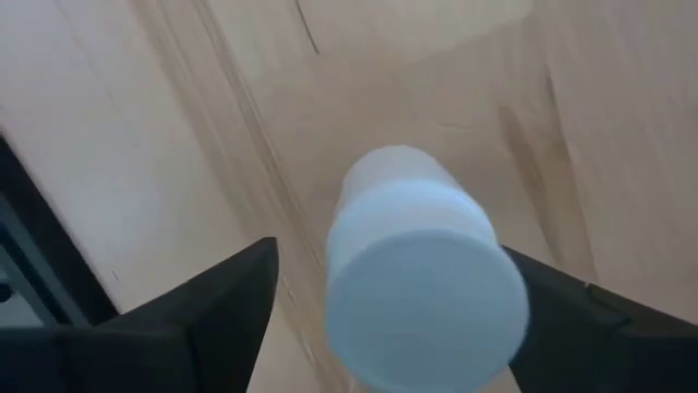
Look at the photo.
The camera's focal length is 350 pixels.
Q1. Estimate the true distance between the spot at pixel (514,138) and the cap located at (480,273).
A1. About 0.085 m

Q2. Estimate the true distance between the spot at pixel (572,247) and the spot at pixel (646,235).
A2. About 0.027 m

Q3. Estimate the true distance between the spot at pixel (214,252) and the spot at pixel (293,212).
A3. About 0.043 m

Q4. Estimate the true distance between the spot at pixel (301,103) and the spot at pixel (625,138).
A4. About 0.119 m

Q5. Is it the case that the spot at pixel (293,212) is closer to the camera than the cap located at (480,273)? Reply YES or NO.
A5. NO

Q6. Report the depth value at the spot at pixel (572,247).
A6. About 0.140 m

